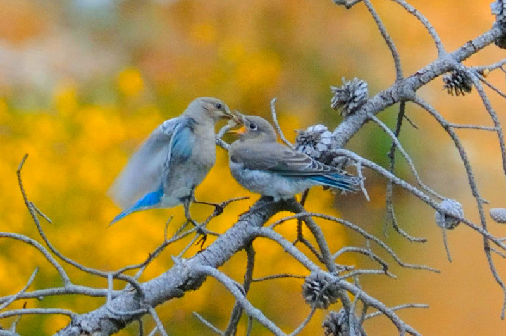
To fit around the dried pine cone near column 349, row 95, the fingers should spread 1.7 inches.
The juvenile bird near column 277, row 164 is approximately 2.4 inches in width.
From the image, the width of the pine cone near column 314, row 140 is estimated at 1.6 inches.
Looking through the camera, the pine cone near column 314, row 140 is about 38.5 inches away.
